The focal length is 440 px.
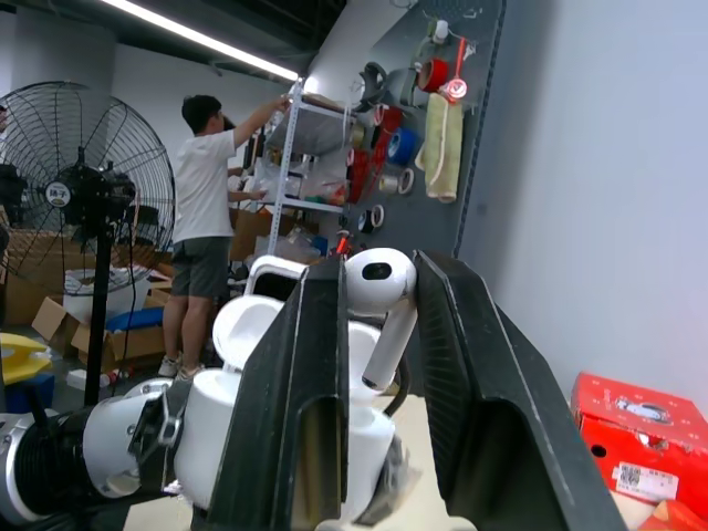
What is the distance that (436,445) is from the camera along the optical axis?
0.073 meters

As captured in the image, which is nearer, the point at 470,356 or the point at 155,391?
the point at 470,356

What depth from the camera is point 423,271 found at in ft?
0.308

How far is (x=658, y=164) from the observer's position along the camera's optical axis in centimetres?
82.0

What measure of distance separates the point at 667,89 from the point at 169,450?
1.014 metres

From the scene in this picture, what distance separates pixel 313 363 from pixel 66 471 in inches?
10.59

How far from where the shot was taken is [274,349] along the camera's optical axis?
68 mm

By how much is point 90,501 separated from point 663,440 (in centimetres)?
59.9

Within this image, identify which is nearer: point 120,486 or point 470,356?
point 470,356

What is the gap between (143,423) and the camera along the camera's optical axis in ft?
0.784

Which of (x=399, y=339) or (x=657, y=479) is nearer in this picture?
(x=399, y=339)

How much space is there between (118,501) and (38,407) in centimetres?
7.7

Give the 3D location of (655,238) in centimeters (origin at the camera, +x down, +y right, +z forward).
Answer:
(-4.7, 57.6, 81.1)

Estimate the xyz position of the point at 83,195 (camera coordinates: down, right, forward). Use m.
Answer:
(-0.173, -0.677, 1.098)

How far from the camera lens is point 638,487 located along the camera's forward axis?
0.529 metres

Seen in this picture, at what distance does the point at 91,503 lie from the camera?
26.2 cm

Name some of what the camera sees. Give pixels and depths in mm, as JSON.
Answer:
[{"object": "tiny glossy white earbud", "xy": [381, 297], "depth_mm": 97}]

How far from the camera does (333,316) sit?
0.234 feet
